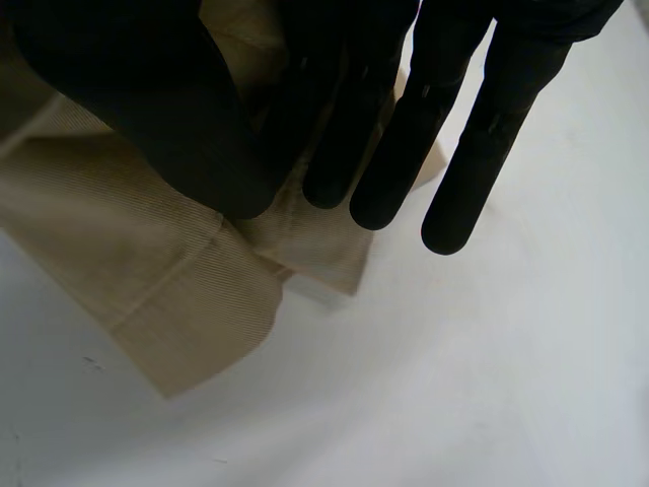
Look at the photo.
what is distance of the spot at (416, 246) to the camera
Answer:
~247 mm
nearer the camera? the hem located at (152, 295) or the spot at (312, 384)
Answer:
the hem located at (152, 295)
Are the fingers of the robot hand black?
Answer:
Yes, the robot hand's fingers are black.
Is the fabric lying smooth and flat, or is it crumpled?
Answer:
Crumpled and folded over
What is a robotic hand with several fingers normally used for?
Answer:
It is normally used for grasping and handling objects.
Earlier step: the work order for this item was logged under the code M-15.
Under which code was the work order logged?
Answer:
The work order was logged under the code M-15.
